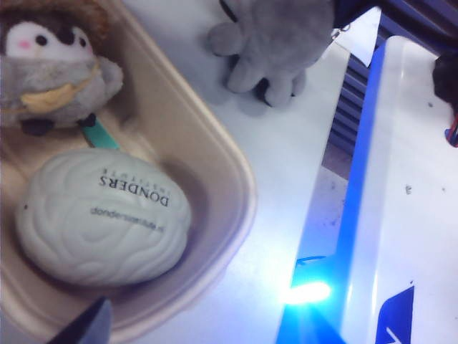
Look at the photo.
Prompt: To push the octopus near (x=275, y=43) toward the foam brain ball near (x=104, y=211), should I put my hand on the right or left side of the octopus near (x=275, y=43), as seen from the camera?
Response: right

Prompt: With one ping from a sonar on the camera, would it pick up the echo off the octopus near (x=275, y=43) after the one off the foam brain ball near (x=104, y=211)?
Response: yes

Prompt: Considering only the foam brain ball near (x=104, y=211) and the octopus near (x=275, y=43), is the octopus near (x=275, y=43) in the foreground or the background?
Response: the background

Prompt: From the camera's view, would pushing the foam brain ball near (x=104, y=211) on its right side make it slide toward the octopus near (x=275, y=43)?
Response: no

